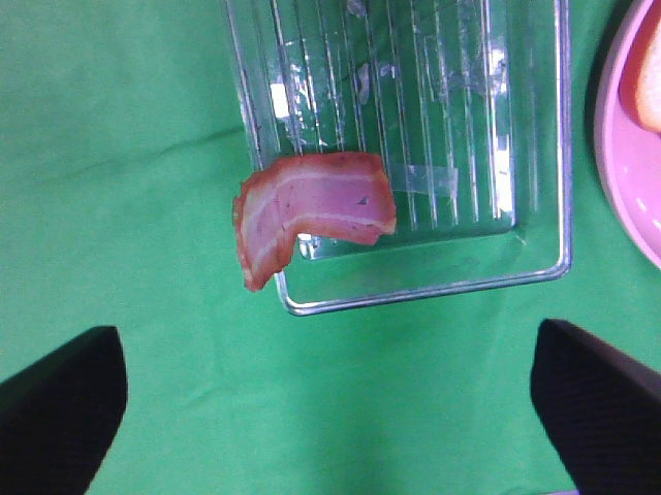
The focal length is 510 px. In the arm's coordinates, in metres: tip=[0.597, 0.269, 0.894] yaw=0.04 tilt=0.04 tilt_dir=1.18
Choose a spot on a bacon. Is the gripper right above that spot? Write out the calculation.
Bacon: pixel (334, 195)
Going straight down, the gripper lands at: (319, 192)
Offset right in the picture ≈ 0.008 m
Offset up in the picture ≈ -0.001 m
Picture right, in the arm's axes = (cos(yaw), sin(yaw)) = (cos(0.04), sin(0.04)) = (0.999, 0.040)
Picture up, in the arm's axes = (-sin(yaw), cos(yaw)) = (-0.040, 0.999)
Move = offset right × picture right + offset up × picture up = 0.008 × (0.999, 0.040) + (-0.001) × (-0.040, 0.999) = (0.008, -0.001) m
New position = tip + move = (0.597, 0.269) + (0.008, -0.001) = (0.605, 0.268) m
Length of the move = √(0.008² + (-0.001)²) = 0.008 m
Lined up (within 0.02 m)? 0.008 < 0.02, so yes
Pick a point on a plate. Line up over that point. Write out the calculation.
Plate: pixel (627, 150)
Going straight down, the gripper lands at: (319, 192)
Offset right in the picture ≈ 0.151 m
Offset up in the picture ≈ 0.025 m
Picture right, in the arm's axes = (cos(yaw), sin(yaw)) = (cos(0.04), sin(0.04)) = (0.999, 0.040)
Picture up, in the arm's axes = (-sin(yaw), cos(yaw)) = (-0.040, 0.999)
Move = offset right × picture right + offset up × picture up = 0.151 × (0.999, 0.040) + 0.025 × (-0.040, 0.999) = (0.150, 0.031) m
New position = tip + move = (0.597, 0.269) + (0.150, 0.031) = (0.747, 0.300) m
Length of the move = √(0.150² + 0.031²) = 0.153 m
Lined up before the move (within 0.02 m)? 0.153 ≥ 0.02, so no
